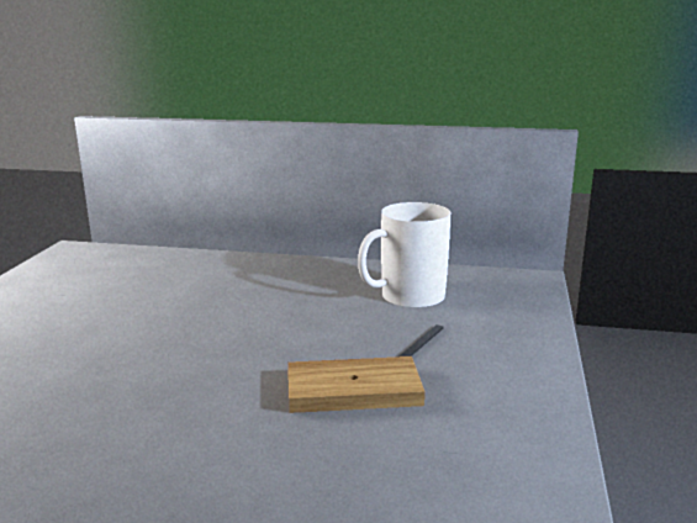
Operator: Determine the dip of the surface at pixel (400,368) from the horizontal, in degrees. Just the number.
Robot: 0
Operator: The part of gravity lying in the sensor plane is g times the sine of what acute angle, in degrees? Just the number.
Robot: 70
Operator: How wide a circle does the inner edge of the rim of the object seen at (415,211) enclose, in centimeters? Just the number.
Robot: 8.8
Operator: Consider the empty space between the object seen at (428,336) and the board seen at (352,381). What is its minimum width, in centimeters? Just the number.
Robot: 0.8
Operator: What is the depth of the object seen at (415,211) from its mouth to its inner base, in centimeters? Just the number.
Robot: 11.5
